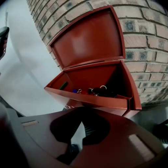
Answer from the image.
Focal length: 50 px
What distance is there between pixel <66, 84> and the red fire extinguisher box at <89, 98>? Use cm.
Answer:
31.3 cm
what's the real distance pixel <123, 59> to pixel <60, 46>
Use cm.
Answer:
33.8 cm
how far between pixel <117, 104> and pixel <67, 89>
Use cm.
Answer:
36.3 cm
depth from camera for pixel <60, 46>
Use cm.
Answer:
23.7 cm
